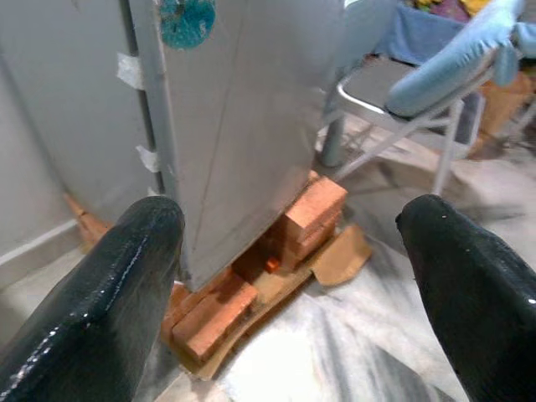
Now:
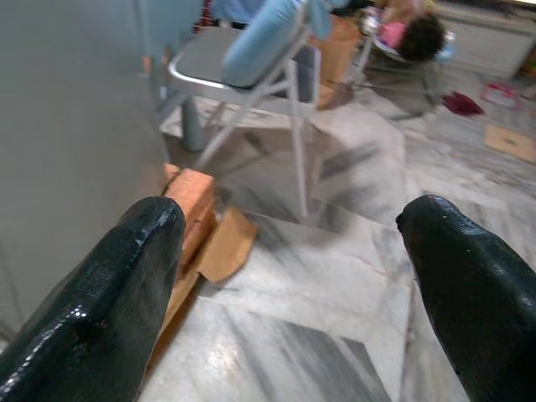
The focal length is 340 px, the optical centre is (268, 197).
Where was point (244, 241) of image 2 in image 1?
[357, 259]
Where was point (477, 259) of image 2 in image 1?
on the gripper
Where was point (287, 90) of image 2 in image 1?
[446, 128]
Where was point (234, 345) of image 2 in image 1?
[325, 348]
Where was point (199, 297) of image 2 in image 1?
[303, 294]
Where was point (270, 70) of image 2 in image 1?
[435, 106]
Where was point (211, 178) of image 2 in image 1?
[345, 192]
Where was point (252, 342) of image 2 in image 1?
[342, 352]
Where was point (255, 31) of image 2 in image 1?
[435, 68]
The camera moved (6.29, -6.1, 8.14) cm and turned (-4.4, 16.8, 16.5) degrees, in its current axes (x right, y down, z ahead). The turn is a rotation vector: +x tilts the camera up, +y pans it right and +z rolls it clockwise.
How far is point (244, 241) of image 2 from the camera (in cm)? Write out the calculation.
Match in image 1: (357, 259)
Lens distortion: small
With the camera's turn undone = (357, 259) rotated by (4.4, -16.8, -16.5) degrees = (266, 218)
Shift in y = 218 - 241 = -23 px
Pixels from centre = 218 - 197 = 21 px
Depth = (focal length * move down - pixels from centre * move ahead) / shift = (340 * (-6.1) - 21 * 8.14) / (-23) = (-2074 - 170.94) / (-23) = -2244.94 / (-23) = 97.6 cm
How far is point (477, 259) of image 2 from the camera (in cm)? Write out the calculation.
Match in image 1: it moves with the camera, so can't triangulate
Depth by eye ~ 7.0 cm
